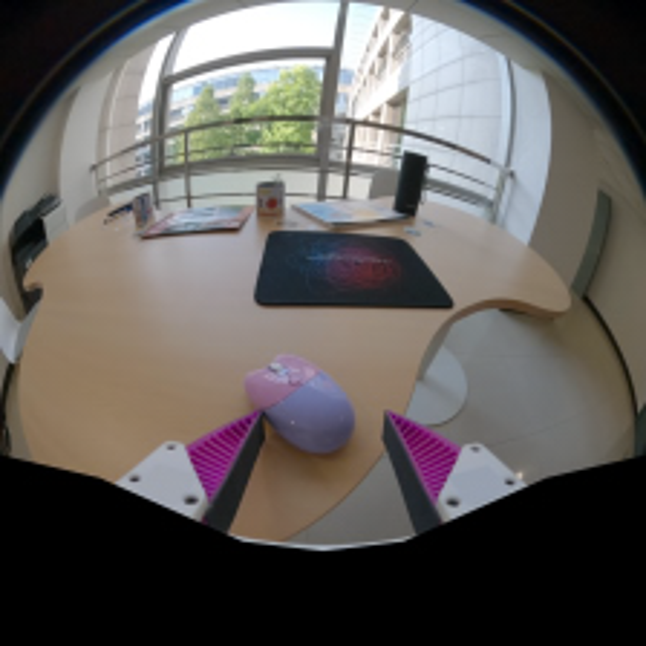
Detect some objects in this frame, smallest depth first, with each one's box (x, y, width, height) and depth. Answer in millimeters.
- pink and purple mouse: [245, 355, 110, 98], 169 mm
- black mouse pad: [254, 231, 199, 78], 388 mm
- small can: [257, 182, 29, 34], 522 mm
- magazine: [141, 205, 113, 34], 547 mm
- small can: [133, 193, 20, 38], 561 mm
- magazine: [294, 199, 116, 29], 631 mm
- black speaker: [395, 153, 32, 63], 642 mm

